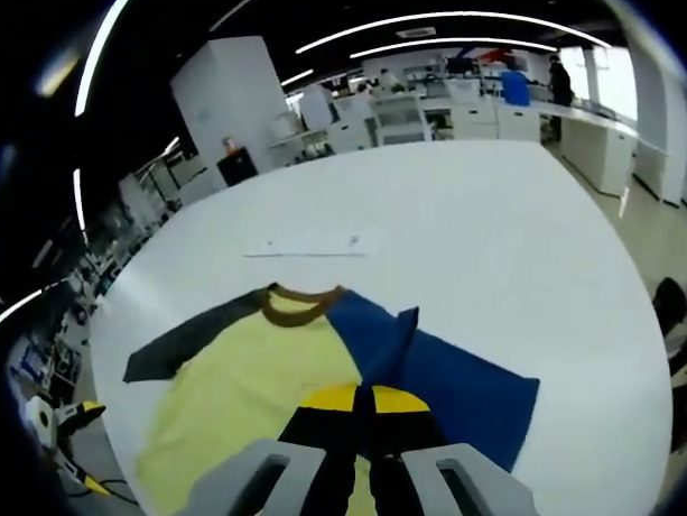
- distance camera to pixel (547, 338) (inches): 6
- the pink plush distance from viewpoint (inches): not in view
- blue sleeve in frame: yep
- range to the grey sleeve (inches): 13
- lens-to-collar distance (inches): 12
